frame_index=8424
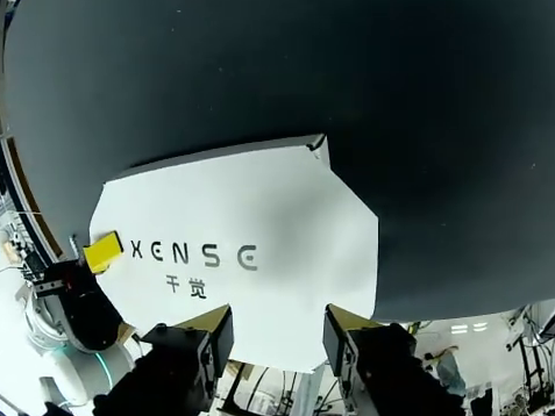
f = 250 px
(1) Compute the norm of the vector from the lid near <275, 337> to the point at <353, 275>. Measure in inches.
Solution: 2.9 inches
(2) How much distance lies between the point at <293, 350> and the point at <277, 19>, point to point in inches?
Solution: 8.8 inches
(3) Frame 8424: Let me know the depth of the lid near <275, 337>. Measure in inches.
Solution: 6.1 inches
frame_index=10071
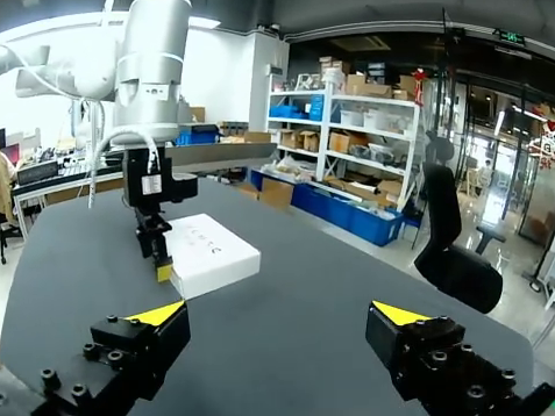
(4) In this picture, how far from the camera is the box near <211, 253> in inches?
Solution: 14.8 inches
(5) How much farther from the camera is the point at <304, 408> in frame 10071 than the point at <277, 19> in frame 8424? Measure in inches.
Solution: 2.2 inches
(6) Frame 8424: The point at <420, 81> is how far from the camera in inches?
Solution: 4.5 inches
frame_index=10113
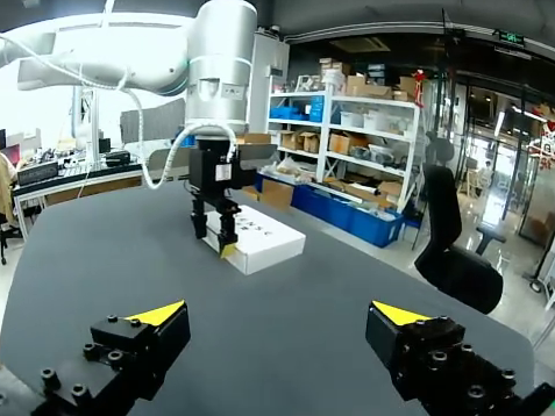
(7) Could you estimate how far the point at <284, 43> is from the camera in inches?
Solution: 143.9 inches
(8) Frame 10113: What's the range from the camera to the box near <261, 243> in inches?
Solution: 16.7 inches
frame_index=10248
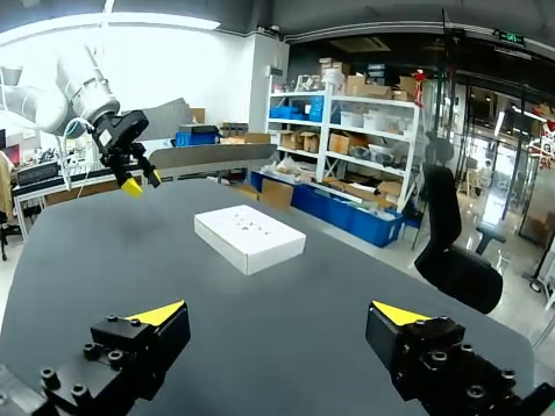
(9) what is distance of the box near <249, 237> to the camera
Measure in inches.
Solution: 17.4 inches
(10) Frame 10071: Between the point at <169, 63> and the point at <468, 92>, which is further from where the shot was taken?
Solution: the point at <468, 92>
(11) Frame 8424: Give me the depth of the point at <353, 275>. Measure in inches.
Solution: 5.1 inches
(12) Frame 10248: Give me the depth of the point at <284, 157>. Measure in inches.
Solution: 156.1 inches
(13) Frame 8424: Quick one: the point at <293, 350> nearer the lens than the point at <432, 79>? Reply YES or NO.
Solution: NO
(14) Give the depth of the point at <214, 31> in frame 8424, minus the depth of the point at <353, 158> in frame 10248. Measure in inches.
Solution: -99.6 inches
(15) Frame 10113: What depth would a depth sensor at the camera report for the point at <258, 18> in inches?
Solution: 120.2 inches
